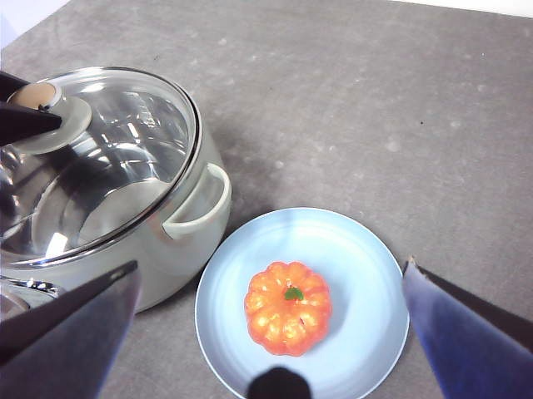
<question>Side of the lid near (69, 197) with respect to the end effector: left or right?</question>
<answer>Going by the photo, left.</answer>
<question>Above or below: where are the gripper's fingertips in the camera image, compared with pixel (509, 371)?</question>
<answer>In the camera image, the gripper's fingertips are above pixel (509, 371).</answer>
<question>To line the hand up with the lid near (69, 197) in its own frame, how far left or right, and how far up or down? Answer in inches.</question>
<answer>The gripper should go 9.1 in left and 3.2 in down.</answer>
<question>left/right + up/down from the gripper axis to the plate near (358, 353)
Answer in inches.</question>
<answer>It's 3.0 in right and 7.1 in down.</answer>
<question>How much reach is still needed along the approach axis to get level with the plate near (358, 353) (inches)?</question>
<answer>The plate near (358, 353) is 5.9 in ahead.</answer>
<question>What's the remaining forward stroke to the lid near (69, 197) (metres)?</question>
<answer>Close to 0.286 m.</answer>
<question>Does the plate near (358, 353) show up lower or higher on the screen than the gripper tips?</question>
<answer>In the photo, the plate near (358, 353) appears lower than the gripper tips.</answer>
